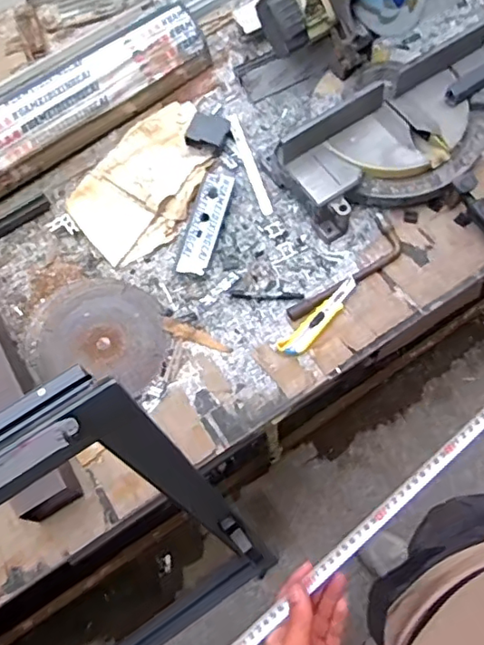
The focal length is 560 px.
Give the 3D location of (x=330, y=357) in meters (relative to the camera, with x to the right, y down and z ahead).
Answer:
(0.150, 0.058, 0.950)

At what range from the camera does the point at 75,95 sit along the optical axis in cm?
109.7

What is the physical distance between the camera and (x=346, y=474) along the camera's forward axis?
1568 mm

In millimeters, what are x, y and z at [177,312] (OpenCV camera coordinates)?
(-117, -18, 1025)

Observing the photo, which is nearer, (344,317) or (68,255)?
(344,317)

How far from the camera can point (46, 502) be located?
2.763ft

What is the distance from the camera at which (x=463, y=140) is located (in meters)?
1.02

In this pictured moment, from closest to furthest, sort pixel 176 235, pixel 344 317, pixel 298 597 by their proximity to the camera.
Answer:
1. pixel 298 597
2. pixel 344 317
3. pixel 176 235

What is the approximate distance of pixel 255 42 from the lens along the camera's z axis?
1202 mm

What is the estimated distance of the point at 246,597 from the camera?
1492mm

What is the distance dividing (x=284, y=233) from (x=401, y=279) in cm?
23.0

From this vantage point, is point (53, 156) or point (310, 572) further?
point (53, 156)

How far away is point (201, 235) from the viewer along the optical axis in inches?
41.32

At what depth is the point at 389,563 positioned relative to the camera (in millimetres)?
1441

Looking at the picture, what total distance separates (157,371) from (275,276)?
269 mm

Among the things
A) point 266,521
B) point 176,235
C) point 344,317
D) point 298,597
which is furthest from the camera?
point 266,521

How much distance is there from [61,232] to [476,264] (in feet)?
2.56

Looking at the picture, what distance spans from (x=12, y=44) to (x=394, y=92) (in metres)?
0.85

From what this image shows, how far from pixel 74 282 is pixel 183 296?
215mm

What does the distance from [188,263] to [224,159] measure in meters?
0.23

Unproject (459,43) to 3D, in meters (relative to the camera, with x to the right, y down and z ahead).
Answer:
(0.400, -0.513, 1.023)

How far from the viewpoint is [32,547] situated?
87.9 cm
